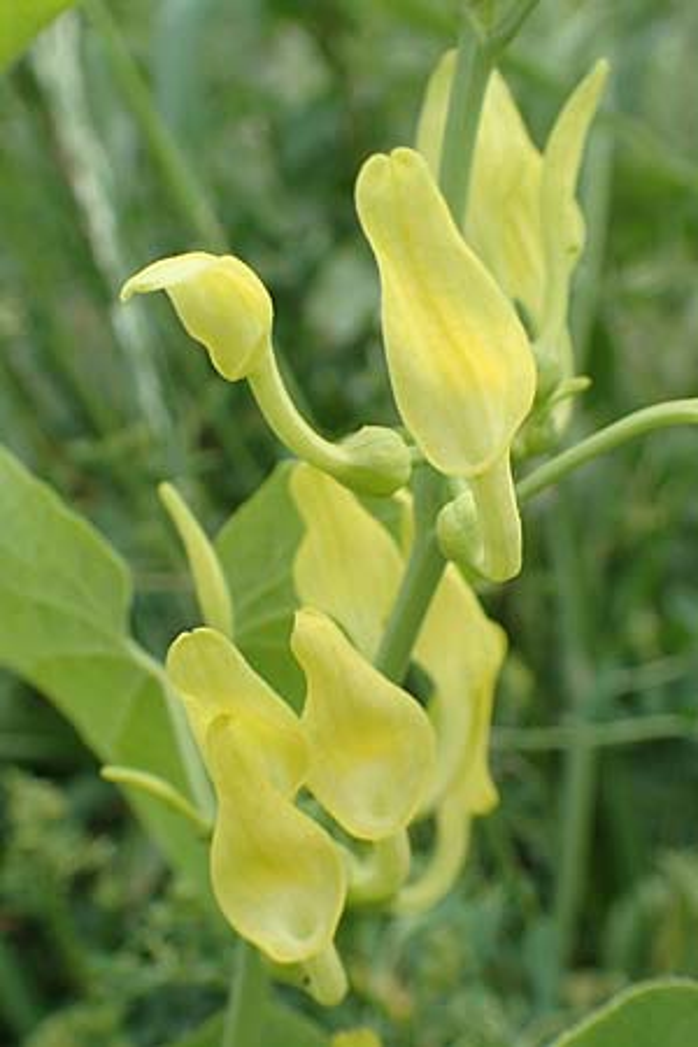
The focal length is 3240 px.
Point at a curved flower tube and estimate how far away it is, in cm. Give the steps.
Pixel: (450, 345)
Edges: (394, 154), (515, 573)
Span in pixels = √((515 - 394)² + (573 - 154)²) = 436 px
True span ≈ 2.7 cm
Depth = focal length · true span / span in pixels = 3240 · 2.7 / 436 = 20.1 cm
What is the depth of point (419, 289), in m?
0.203
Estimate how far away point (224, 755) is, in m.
0.216
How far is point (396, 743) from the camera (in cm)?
21.8
